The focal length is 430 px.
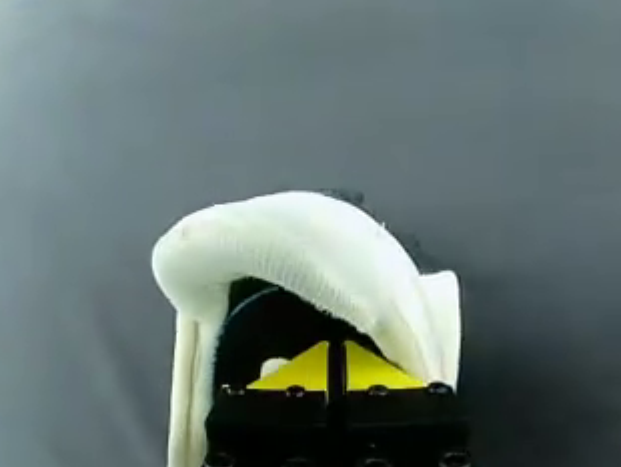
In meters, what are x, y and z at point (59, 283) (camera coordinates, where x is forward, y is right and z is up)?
(0.237, -0.162, -0.036)

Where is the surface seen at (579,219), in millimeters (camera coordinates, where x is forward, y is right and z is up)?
(166, 123, 3)

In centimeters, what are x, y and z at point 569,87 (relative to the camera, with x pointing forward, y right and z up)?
(18.0, 13.5, 7.3)

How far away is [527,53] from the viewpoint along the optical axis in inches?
7.52

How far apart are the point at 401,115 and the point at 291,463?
0.173 meters

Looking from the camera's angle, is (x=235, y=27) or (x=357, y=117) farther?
(x=235, y=27)

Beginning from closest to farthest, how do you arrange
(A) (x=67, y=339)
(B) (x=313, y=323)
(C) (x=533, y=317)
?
(B) (x=313, y=323)
(C) (x=533, y=317)
(A) (x=67, y=339)

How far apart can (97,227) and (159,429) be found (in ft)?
0.408

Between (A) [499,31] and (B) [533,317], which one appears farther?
(A) [499,31]

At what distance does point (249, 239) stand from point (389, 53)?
16.0cm

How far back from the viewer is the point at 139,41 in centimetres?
27.2

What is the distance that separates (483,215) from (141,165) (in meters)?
0.193

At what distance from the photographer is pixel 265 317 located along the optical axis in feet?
0.385

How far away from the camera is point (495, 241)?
0.576ft

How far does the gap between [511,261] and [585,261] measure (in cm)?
3.6

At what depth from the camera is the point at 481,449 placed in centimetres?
15.5

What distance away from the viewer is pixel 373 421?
7.5cm

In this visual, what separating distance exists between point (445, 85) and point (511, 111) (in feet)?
0.121

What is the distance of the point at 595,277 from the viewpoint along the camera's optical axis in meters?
0.158

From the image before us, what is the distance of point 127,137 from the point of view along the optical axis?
0.816 feet

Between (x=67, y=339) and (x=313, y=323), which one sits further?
(x=67, y=339)

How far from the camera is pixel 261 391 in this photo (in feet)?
0.287

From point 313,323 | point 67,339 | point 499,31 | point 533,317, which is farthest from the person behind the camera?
point 67,339
